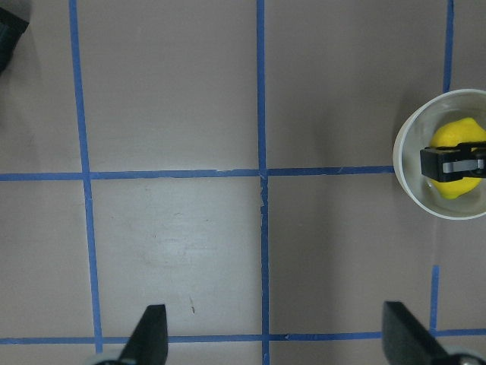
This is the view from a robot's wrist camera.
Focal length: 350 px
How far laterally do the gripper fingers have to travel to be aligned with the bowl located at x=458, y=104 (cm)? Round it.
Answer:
25 cm to the right
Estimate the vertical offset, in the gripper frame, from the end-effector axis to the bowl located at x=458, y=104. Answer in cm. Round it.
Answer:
12 cm up
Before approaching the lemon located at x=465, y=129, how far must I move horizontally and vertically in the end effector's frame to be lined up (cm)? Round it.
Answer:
24 cm to the right, 9 cm up
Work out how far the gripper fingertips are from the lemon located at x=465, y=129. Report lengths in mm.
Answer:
366 mm
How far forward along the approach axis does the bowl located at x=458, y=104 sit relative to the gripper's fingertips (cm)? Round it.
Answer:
30 cm
